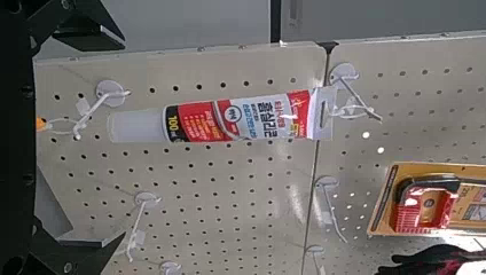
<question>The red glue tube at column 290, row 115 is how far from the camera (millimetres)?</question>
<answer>approximately 222 mm</answer>
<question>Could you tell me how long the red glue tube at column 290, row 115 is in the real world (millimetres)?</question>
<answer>approximately 204 mm</answer>
